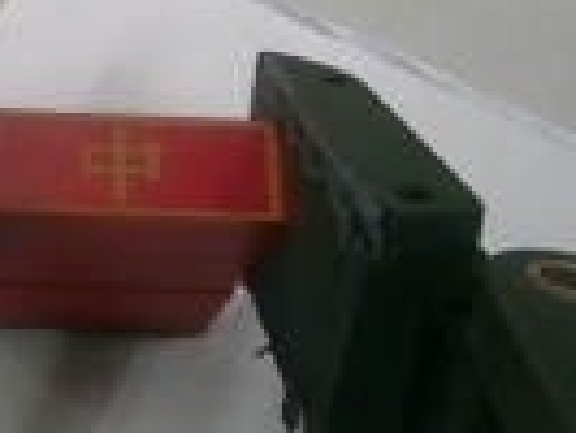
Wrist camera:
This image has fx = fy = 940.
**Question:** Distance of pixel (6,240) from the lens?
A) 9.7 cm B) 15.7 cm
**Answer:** A)

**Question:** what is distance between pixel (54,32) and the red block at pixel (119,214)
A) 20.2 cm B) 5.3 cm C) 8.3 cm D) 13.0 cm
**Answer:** B)

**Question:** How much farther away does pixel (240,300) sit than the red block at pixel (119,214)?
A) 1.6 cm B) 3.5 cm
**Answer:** B)

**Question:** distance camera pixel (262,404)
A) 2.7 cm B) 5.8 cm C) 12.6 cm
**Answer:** C)

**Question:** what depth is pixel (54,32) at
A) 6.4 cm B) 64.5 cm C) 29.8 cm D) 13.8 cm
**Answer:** D)

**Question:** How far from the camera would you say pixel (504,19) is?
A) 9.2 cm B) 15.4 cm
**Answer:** B)

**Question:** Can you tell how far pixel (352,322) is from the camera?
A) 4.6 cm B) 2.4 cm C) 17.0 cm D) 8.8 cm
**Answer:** D)

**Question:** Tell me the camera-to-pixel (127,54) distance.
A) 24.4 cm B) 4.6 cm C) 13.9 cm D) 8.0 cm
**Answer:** C)

